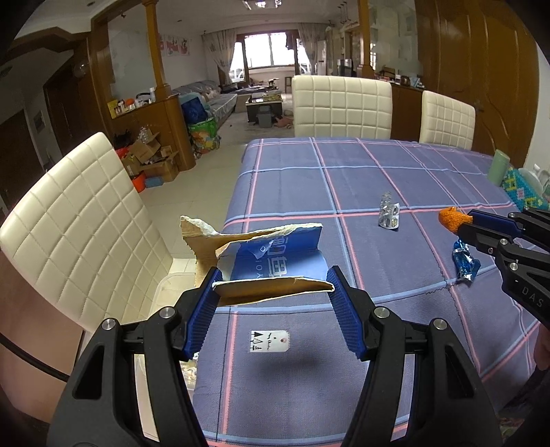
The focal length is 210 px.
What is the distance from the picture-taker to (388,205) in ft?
1.17

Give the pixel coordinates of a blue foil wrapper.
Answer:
(466,263)

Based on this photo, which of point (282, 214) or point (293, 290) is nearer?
point (293, 290)

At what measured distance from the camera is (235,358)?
0.20m

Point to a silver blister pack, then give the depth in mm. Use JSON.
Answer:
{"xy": [388, 215], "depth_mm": 338}

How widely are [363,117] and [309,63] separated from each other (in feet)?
17.92

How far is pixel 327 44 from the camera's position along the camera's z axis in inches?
147.53

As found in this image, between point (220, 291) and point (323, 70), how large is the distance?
5904 mm

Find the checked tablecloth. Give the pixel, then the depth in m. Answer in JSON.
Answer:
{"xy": [309, 361], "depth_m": 0.188}

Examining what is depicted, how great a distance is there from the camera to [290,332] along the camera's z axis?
216 millimetres

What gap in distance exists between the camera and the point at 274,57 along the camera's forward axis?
4.54 metres

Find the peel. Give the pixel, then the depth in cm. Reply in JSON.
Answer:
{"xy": [454, 220], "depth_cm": 13.3}

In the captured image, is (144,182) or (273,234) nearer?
(273,234)

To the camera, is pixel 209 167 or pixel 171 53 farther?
pixel 171 53

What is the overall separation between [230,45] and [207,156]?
4.29 metres

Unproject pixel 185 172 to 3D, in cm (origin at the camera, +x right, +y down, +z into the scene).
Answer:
(-100.4, -54.5, 221.3)

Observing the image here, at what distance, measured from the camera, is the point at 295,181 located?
445 millimetres

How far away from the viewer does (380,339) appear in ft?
0.20

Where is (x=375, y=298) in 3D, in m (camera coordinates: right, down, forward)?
(0.129, 0.099, 0.235)

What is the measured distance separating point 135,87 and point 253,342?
2.71m

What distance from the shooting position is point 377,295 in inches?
9.33
